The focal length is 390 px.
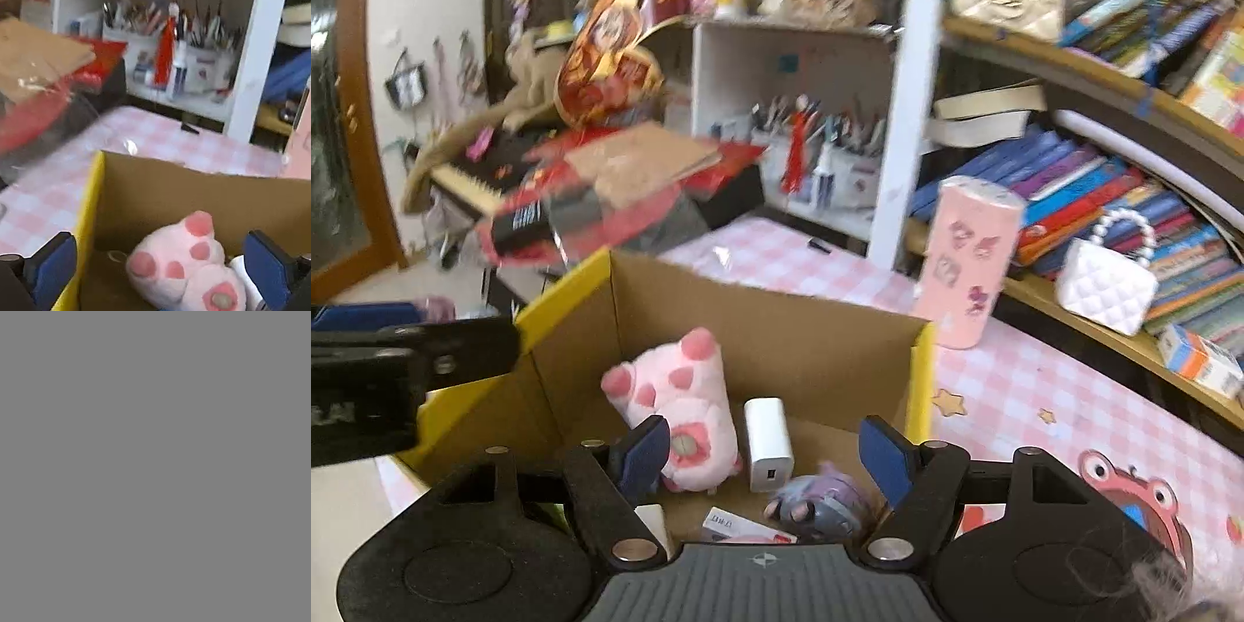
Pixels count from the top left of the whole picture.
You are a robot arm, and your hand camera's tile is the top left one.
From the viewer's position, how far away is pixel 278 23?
55.8 centimetres

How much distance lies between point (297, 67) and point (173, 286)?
0.498m

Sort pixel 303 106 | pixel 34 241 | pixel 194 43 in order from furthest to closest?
1. pixel 194 43
2. pixel 303 106
3. pixel 34 241

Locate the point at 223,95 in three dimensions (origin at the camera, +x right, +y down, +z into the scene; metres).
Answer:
(0.139, -0.123, 0.792)

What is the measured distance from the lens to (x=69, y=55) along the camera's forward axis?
643 mm

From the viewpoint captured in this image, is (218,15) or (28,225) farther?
(218,15)

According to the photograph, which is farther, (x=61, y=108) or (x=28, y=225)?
(x=61, y=108)

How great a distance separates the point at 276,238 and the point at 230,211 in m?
0.062

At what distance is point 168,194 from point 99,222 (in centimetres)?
7.0

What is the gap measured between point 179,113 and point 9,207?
448 millimetres

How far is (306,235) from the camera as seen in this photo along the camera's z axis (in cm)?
36.9

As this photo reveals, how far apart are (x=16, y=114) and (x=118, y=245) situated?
10.29 inches

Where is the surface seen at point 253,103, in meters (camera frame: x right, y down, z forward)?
(0.159, -0.083, 0.620)

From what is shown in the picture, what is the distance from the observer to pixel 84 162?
520mm

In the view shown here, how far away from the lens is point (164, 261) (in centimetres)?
30.7

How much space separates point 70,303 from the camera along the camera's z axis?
0.726 feet

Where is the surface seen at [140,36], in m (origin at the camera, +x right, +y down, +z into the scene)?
(-0.032, -0.249, 0.795)

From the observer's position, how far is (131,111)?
2.245 feet

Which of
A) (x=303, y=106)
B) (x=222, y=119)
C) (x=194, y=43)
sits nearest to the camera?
(x=303, y=106)

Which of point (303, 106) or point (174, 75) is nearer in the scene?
point (303, 106)

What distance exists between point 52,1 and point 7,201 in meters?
0.515

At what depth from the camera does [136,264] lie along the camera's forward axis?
1.000 feet

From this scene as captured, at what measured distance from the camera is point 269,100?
0.676 meters
